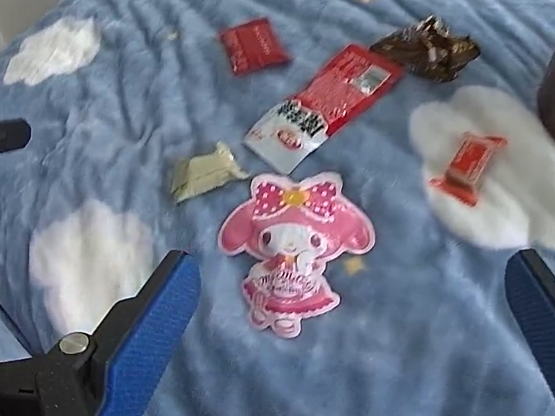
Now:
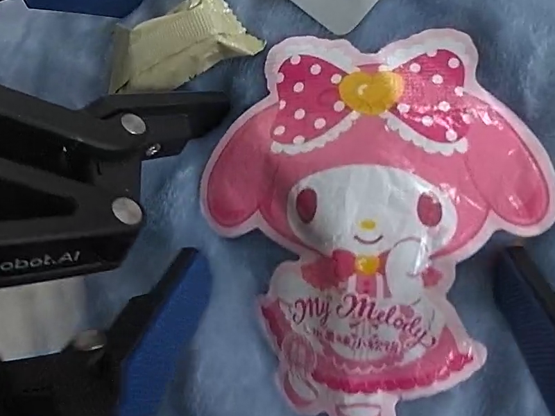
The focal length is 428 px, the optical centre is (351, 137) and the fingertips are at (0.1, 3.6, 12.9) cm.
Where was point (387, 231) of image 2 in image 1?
[298, 247]
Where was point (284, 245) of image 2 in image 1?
[256, 256]
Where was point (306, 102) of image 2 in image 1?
[268, 201]
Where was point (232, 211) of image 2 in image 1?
[234, 243]
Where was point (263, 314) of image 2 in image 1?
[244, 287]
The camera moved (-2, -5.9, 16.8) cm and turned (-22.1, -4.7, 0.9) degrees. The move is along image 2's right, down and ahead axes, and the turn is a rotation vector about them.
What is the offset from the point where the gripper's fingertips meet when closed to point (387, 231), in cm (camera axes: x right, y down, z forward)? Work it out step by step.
Match in image 1: (298, 247)
Lens distortion: small
Corrected for the turn = (298, 247) rotated by (22.1, 4.7, -0.9) degrees = (335, 80)
Shift in y = 80 - 231 = -151 px
Pixels from centre = 80 - 137 = -57 px
Depth = (focal length * move down - pixels from centre * move ahead) / shift = (428 * (-5.9) - (-57) * 16.8) / (-151) = (-2525.2 - (-957.6)) / (-151) = -1567.6 / (-151) = 10.4 cm
Right of the camera = (x - centre x) * depth / focal length = (387 - 351) * 10.4 / 428 = 0.9 cm
Down from the camera = (y - centre y) * depth / focal length = (231 - 137) * 10.4 / 428 = 2.3 cm
From the fingertips = (right, down, depth) - fingertips = (0.9, 2.3, 10.4) - (0.1, 3.6, 12.9) = (0.8, -1.3, -2.5) cm
Between the fingers? no
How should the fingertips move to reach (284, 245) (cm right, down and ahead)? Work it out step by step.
Match in image 1: (256, 256)
Lens distortion: small
Corrected for the turn = (256, 256) rotated by (22.1, 4.7, -0.9) degrees = (295, 88)
Shift in y = 88 - 245 = -157 px
Pixels from centre = 88 - 137 = -49 px
Depth = (focal length * move down - pixels from centre * move ahead) / shift = (428 * (-5.9) - (-49) * 16.8) / (-157) = (-2525.2 - (-823.2)) / (-157) = -1702 / (-157) = 10.8 cm
Right of the camera = (x - centre x) * depth / focal length = (284 - 351) * 10.8 / 428 = -1.7 cm
Down from the camera = (y - centre y) * depth / focal length = (245 - 137) * 10.8 / 428 = 2.7 cm
From the fingertips = (right, down, depth) - fingertips = (-1.7, 2.7, 10.8) - (0.1, 3.6, 12.9) = (-1.8, -0.9, -2.1) cm
Between the fingers? maybe
